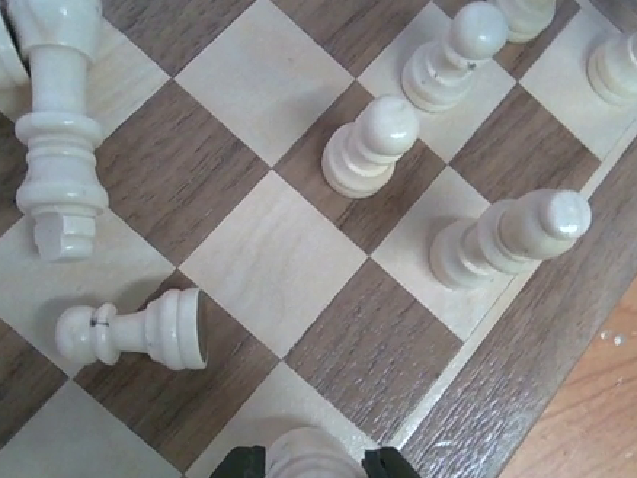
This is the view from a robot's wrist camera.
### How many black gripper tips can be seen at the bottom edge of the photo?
Two

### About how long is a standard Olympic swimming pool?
50 metres

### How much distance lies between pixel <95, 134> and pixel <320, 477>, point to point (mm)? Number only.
76

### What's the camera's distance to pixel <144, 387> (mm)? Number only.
114

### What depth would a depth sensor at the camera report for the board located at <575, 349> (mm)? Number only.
137

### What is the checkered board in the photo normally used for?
Playing chess

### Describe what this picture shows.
Several cream-coloured chess pieces, some standing and some lying down, are on a brown and pale checkered board, with a black gripper at the bottom edge.

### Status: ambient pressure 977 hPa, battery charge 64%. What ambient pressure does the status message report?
The reported ambient pressure is 977 hPa.

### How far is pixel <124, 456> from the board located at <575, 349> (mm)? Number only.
106

